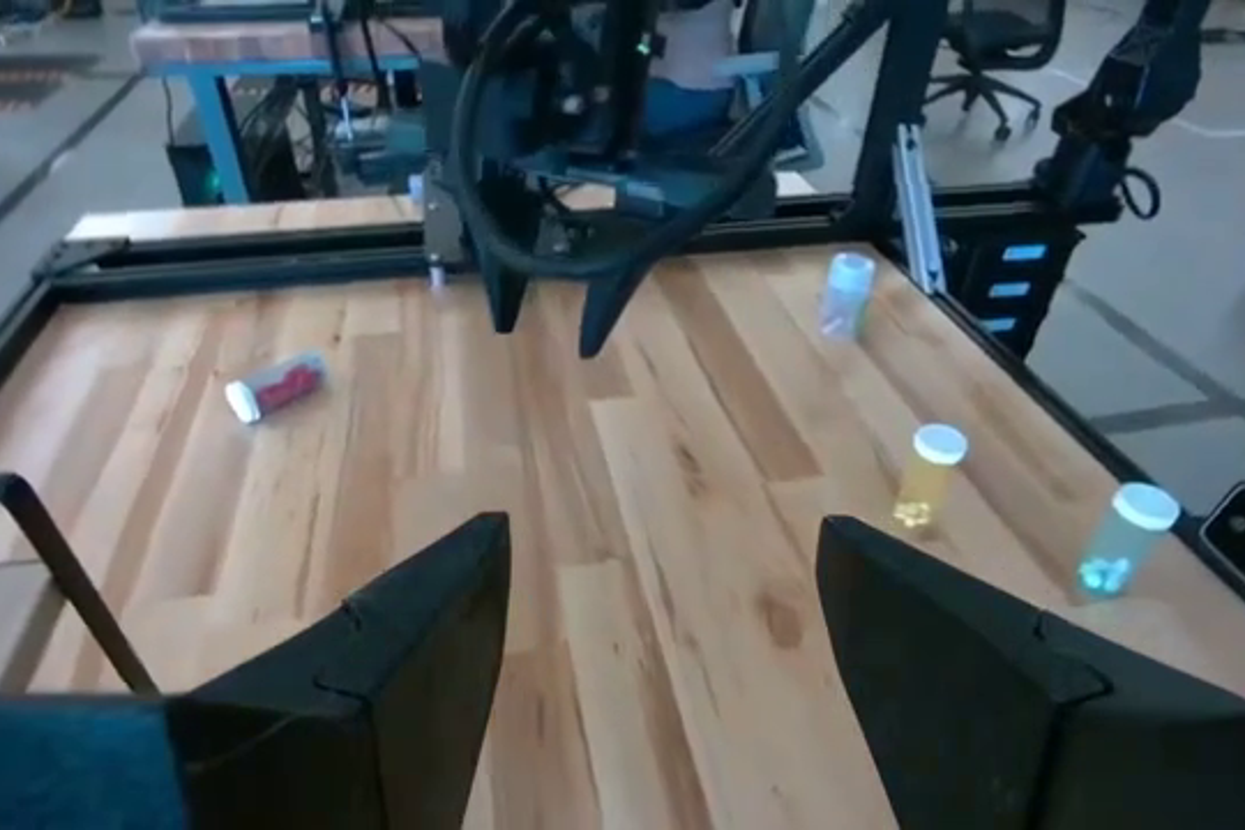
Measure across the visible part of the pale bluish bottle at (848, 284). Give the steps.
Actual size ≈ 6.6 cm
Edges: (836, 336), (857, 253)
Size in the image = √((857 - 836)² + (336 - 253)²) = 86 px
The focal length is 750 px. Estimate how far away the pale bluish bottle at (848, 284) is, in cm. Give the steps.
Distance = focal length · actual size / size in the image = 750 · 6.6 / 86 = 57.6 cm
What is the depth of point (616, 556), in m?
0.418
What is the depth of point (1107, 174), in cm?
74.4
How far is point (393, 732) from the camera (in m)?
0.061
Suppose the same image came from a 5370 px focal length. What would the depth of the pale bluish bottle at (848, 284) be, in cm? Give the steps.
Distance = focal length · actual size / size in the image = 5370 · 6.6 / 86 = 412.1 cm
